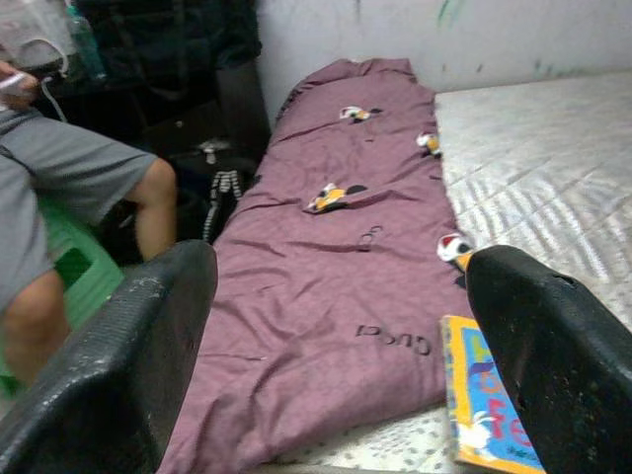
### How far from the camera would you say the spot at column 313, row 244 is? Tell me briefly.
Maybe 708 mm.

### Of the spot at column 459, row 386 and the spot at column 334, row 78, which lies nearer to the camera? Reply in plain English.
The spot at column 459, row 386, by the look of it.

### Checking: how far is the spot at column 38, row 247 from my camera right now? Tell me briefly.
Somewhere near 782 mm.

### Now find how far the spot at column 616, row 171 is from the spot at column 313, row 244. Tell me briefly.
626 mm

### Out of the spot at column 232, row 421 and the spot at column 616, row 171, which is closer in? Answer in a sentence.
The spot at column 232, row 421 is nearer.

